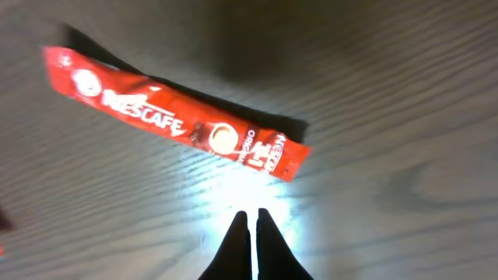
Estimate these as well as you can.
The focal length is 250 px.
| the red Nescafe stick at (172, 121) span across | 28 mm |
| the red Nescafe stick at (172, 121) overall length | 167 mm |
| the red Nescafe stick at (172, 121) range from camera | 150 mm |
